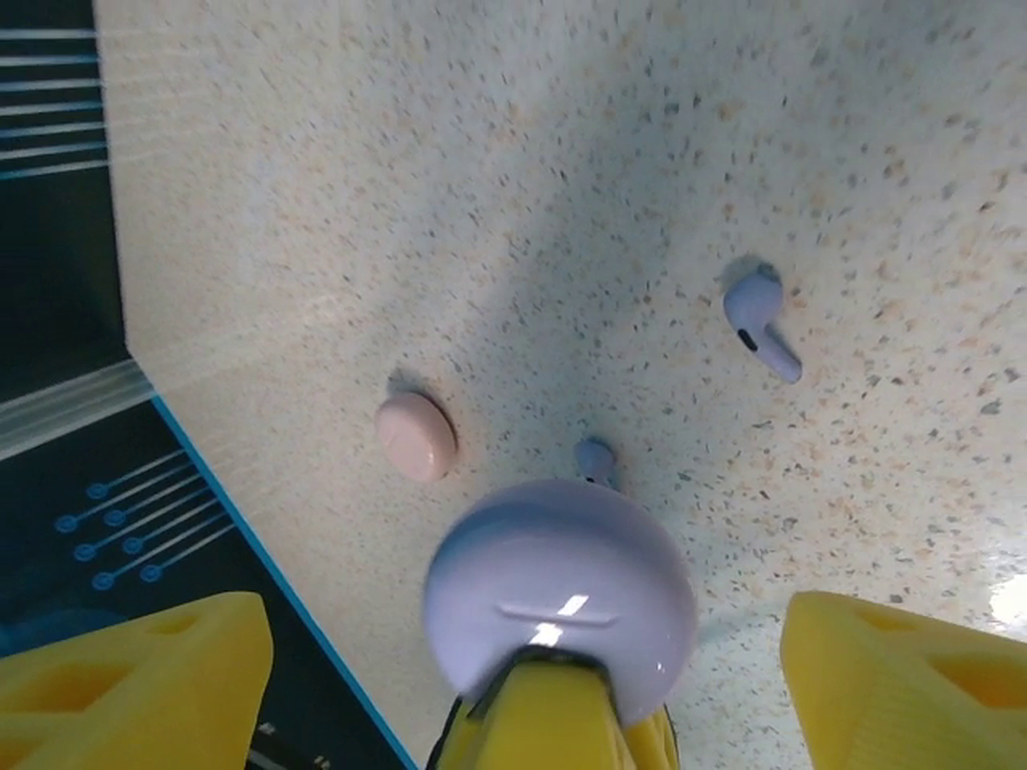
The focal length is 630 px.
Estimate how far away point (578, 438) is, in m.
0.26
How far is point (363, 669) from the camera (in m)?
0.60
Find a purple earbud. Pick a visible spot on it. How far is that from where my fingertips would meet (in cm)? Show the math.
Where the fingertips would meet: pixel (525, 624), depth ≈ 9.3 cm
Purple earbud: pixel (758, 321), depth ≈ 17.3 cm
Forward = object depth − fingertip depth = 17.3 − 9.3 = 8.0 cm
Right of the fingertips ≈ 6.6 cm
Down from the fingertips ≈ -5.4 cm
Straight-line distance = √(forward² + right² + down²) = √(8.0² + 6.6² + (-5.4)²) = 11.7 cm
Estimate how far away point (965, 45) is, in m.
0.13
